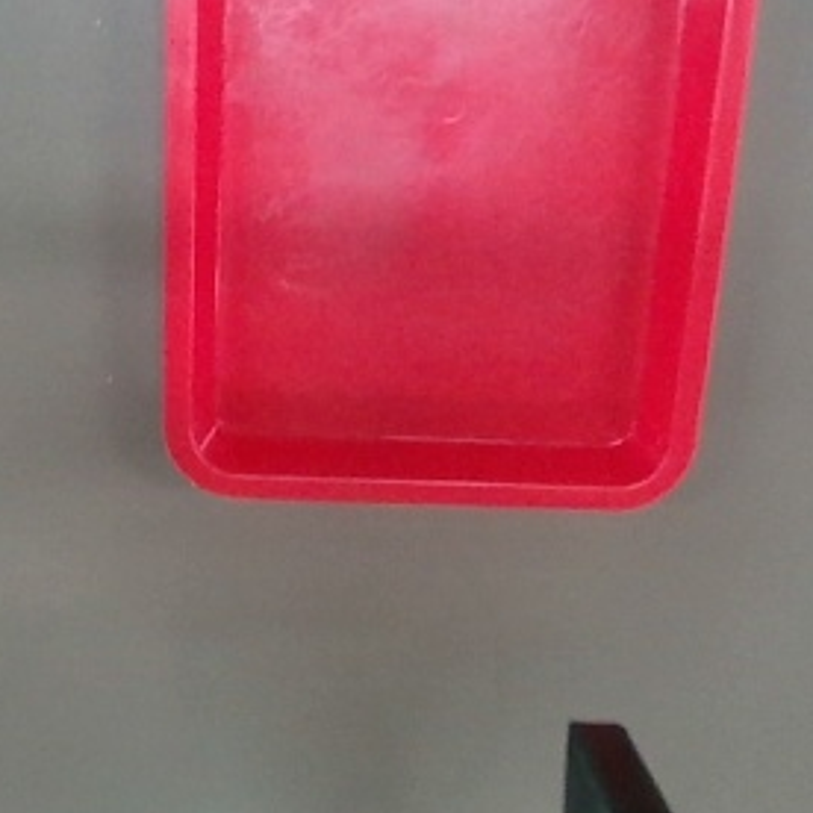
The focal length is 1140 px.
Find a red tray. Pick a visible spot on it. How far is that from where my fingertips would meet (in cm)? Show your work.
Where the fingertips would meet: at (241, 747), depth ≈ 16.4 cm
Red tray: at (207, 148), depth ≈ 53.9 cm
Forward = object depth − fingertip depth = 53.9 − 16.4 = 37.5 cm
Right of the fingertips ≈ -4.1 cm
Down from the fingertips ≈ -14.6 cm
Total distance = √(forward² + right² + down²) = √(37.5² + (-4.1)² + (-14.6)²) = 40.5 cm
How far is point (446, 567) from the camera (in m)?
0.614
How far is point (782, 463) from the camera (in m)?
0.599
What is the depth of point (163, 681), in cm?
63.3
